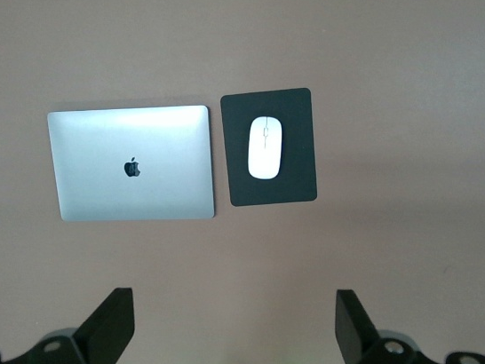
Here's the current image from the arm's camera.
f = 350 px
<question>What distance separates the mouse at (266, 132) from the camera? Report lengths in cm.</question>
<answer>62.2 centimeters</answer>
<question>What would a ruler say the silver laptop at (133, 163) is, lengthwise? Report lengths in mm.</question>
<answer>302 millimeters</answer>
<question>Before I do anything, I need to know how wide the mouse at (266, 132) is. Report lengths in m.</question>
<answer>0.058 meters</answer>
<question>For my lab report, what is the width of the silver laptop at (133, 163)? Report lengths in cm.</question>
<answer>20.9 centimeters</answer>
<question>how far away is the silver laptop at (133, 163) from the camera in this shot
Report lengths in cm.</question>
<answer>64.5 centimeters</answer>
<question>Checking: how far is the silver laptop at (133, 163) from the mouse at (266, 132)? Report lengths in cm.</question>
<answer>25.5 centimeters</answer>
